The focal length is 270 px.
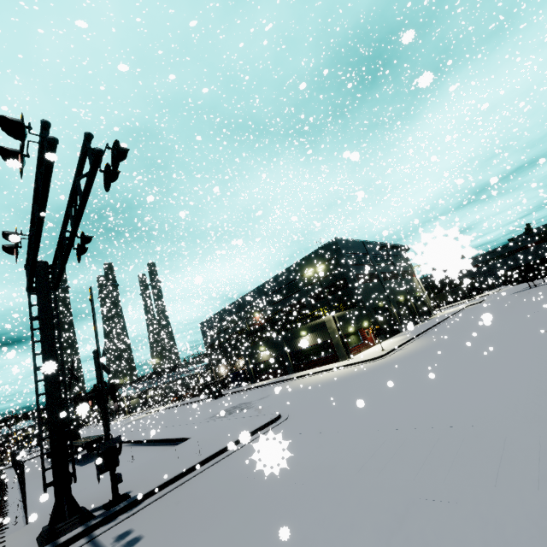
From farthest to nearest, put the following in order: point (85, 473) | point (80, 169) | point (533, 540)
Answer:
1. point (85, 473)
2. point (80, 169)
3. point (533, 540)

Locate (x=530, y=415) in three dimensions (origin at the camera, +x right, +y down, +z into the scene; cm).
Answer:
(597, 331, 636)

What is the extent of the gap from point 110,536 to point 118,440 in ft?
8.88

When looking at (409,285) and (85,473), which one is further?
(409,285)

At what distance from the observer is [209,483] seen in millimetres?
8930

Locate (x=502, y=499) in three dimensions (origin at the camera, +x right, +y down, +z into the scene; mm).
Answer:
(3553, 3513, 4250)

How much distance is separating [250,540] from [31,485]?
24.2m

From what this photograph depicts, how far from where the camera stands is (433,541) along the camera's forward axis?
3.92 metres

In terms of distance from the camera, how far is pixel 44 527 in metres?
8.34

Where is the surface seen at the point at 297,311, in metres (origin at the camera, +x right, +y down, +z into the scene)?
(3.82, 5.96, 42.84)

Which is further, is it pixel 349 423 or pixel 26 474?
pixel 26 474

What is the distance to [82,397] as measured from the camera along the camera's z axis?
9281 millimetres

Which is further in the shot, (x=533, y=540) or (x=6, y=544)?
(x=6, y=544)

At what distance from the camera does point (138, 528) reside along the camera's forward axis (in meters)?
7.48

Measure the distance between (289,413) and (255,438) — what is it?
320 centimetres

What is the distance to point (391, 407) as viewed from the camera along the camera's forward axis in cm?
1021

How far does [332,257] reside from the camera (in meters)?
38.5

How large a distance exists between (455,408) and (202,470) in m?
9.03

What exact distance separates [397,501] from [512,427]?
3334 mm

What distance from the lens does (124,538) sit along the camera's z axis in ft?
23.7

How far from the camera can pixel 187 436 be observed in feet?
54.9

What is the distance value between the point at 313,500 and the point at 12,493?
2371 centimetres

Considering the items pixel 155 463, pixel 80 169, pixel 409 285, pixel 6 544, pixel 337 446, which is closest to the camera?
pixel 80 169
